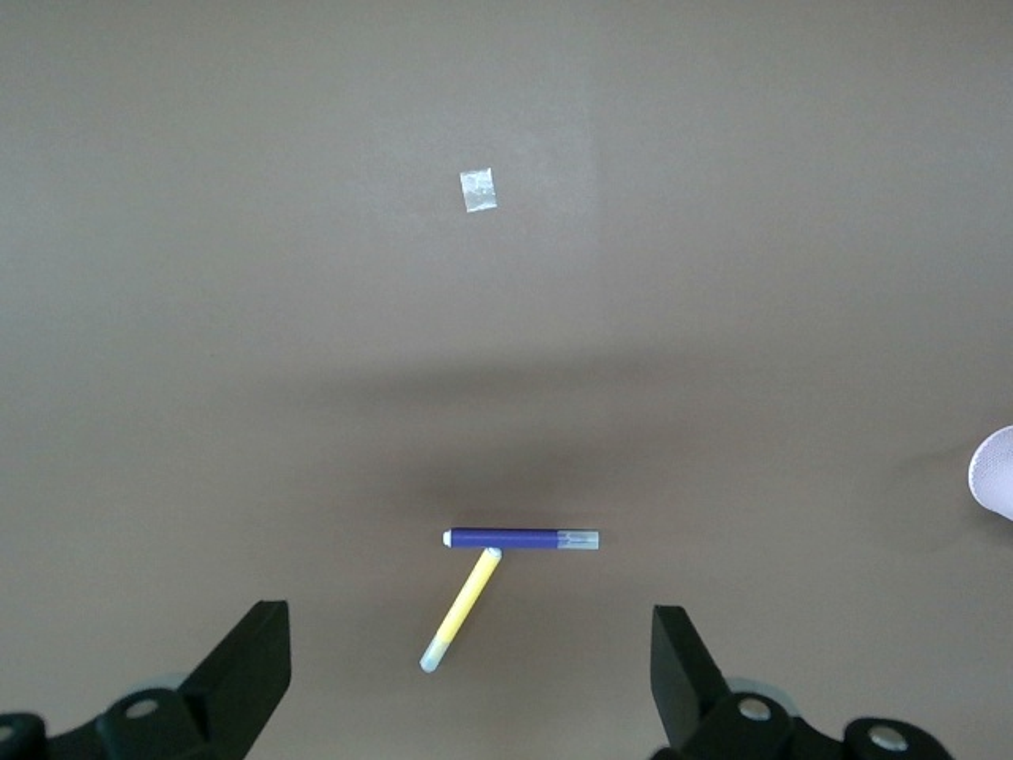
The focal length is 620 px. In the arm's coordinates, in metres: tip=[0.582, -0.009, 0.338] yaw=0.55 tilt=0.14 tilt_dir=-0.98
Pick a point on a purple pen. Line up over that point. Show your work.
Purple pen: pixel (459, 537)
Going straight down, the gripper lands at: (496, 366)
Gap right in the image: about -0.034 m
Gap up in the image: about -0.144 m
Image right, in the arm's axes = (cos(yaw), sin(yaw)) = (cos(0.55), sin(0.55)) = (0.853, 0.523)
Image up, in the arm's axes = (-sin(yaw), cos(yaw)) = (-0.523, 0.853)
Move = gap right * image right + gap up * image up = -0.034 * (0.853, 0.523) + (-0.144) * (-0.523, 0.853) = (0.046, -0.141) m
Goal = tip + move = (0.582, -0.009) + (0.046, -0.141) = (0.628, -0.150) m
Length of the move = sqrt(0.046^2 + (-0.141)^2) = 0.148 m
Lined up to begin with (within 0.02 m)? 0.148 >= 0.02, so no
